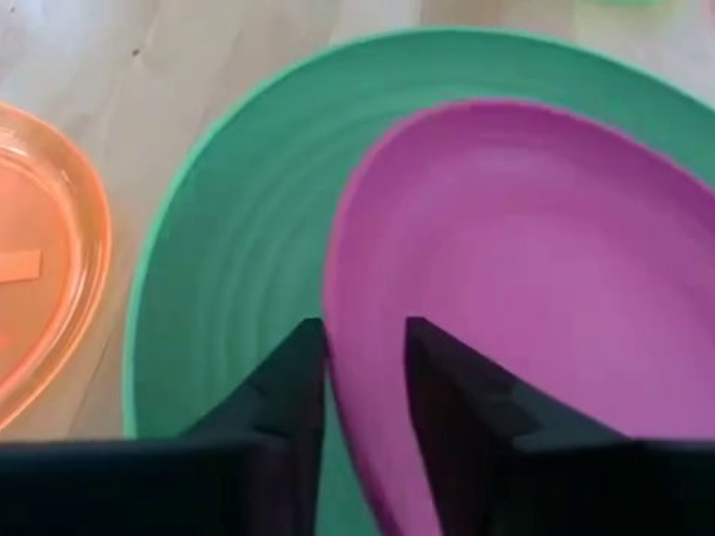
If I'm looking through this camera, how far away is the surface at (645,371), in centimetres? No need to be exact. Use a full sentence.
Seen from the camera, the surface at (645,371) lies at a depth of 16 cm.

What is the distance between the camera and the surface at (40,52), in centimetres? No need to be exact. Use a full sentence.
From the lens, the surface at (40,52) is about 22 cm away.

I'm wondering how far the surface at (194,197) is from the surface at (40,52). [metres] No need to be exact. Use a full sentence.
As the crow flies, the surface at (40,52) to the surface at (194,197) is 0.15 m.

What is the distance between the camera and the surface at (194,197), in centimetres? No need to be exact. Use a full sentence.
The camera is separated from the surface at (194,197) by 14 cm.

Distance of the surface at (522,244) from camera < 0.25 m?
Yes

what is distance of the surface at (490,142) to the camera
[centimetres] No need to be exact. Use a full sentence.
From the viewpoint of this photo, the surface at (490,142) is 17 cm away.

